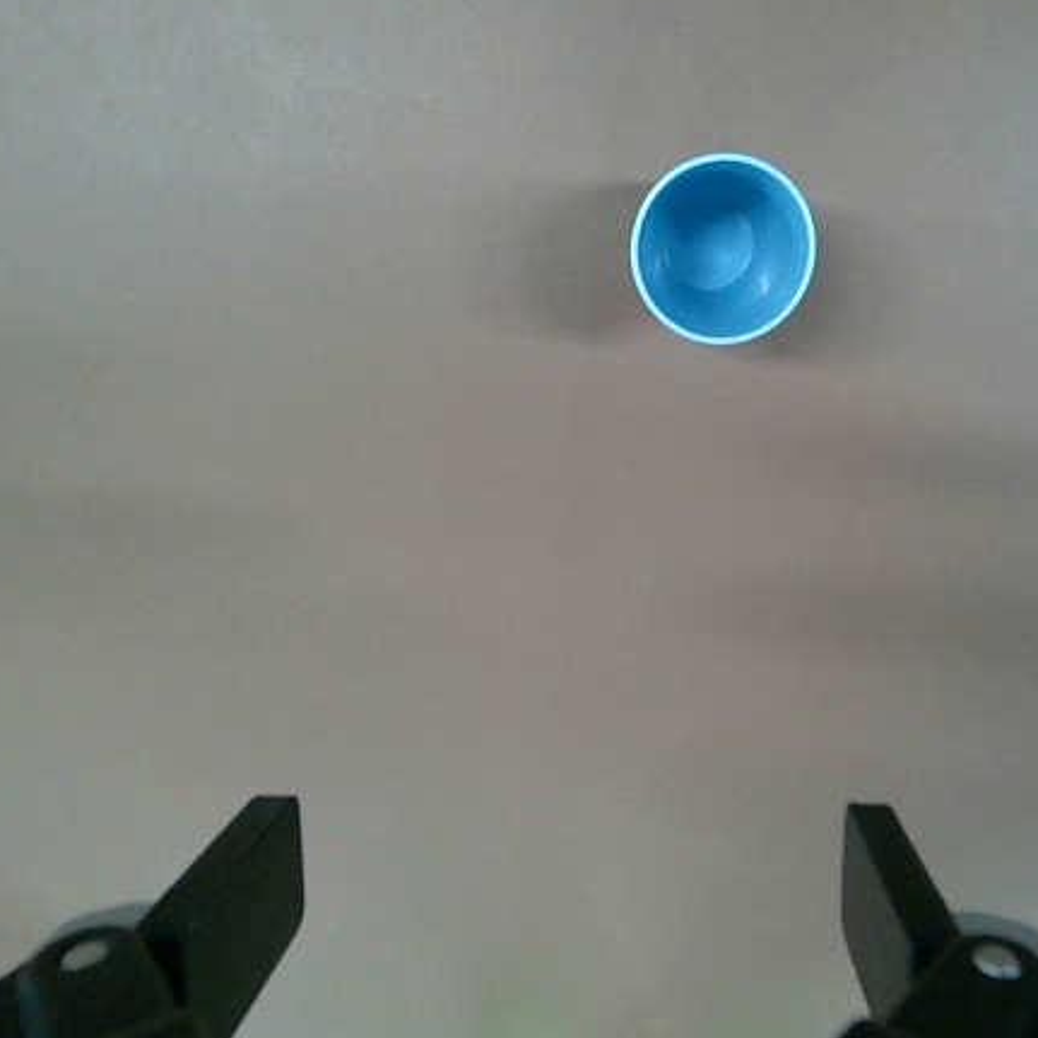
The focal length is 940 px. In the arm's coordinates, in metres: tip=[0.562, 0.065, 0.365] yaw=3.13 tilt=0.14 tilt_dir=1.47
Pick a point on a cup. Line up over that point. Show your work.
Cup: at (723, 237)
Going straight down, the gripper lands at: (623, 426)
Gap right in the image ≈ 0.055 m
Gap up in the image ≈ 0.101 m
Image right, in the arm's axes = (cos(yaw), sin(yaw)) = (cos(3.13), sin(3.13)) = (-1.000, 0.012)
Image up, in the arm's axes = (-sin(yaw), cos(yaw)) = (-0.012, -1.000)
Move = gap right × image right + gap up × image up = 0.055 × (-1.000, 0.012) + 0.101 × (-0.012, -1.000) = (-0.056, -0.100) m
Target = tip + move = (0.562, 0.065) + (-0.056, -0.100) = (0.506, -0.035) m
Length of the move = √((-0.056)² + (-0.100)²) = 0.115 m
Lined up already (within 0.02 m)? 0.115 ≥ 0.02, so no
